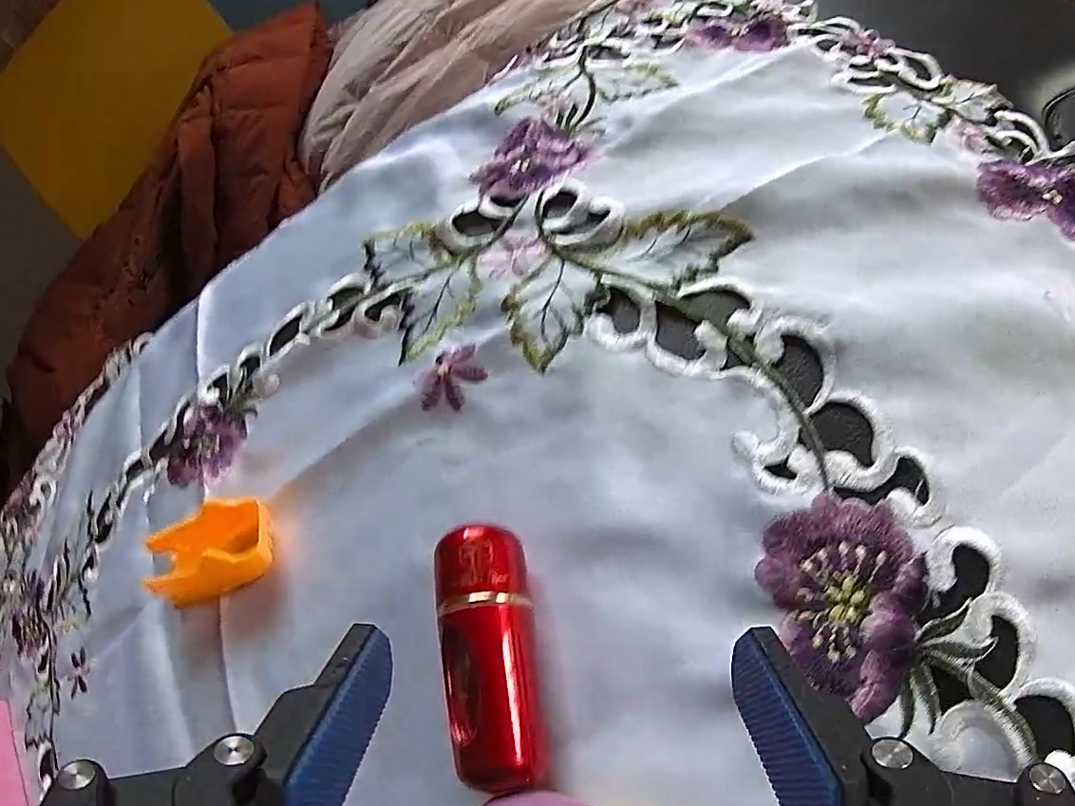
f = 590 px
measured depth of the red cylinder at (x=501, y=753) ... 130 millimeters
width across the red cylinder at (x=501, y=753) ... 24 millimeters
